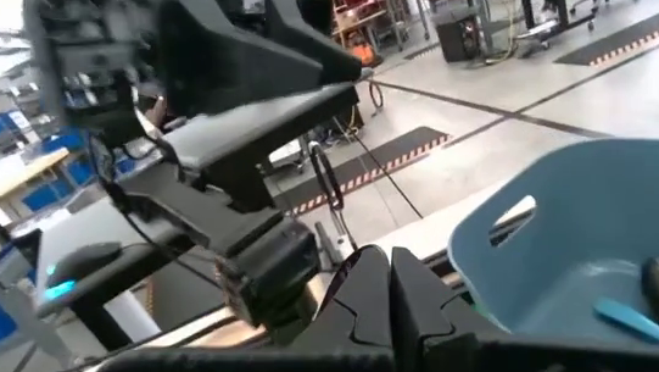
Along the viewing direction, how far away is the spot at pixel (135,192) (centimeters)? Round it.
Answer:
47 cm
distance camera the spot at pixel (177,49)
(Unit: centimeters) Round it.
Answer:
21 cm
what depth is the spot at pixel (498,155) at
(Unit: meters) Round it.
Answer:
2.45 m
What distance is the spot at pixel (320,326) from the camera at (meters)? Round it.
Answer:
0.06 m
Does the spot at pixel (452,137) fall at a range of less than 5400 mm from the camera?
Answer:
Yep
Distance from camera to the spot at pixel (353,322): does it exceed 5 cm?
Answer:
Yep
